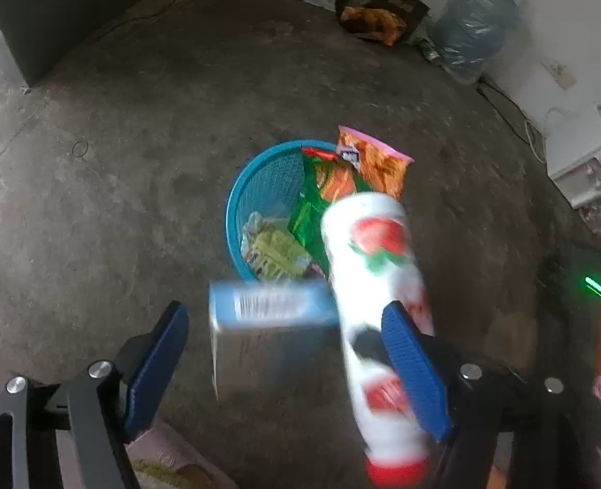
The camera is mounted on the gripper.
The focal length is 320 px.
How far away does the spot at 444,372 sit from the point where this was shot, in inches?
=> It's 3.0 in away.
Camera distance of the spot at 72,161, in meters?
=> Estimated at 0.524 m.
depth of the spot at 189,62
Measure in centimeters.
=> That's 66.6 cm.
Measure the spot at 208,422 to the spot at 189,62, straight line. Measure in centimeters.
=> It comes to 80.8 cm.
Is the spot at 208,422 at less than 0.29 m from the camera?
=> No.
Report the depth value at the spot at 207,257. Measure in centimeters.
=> Around 56.9 cm.
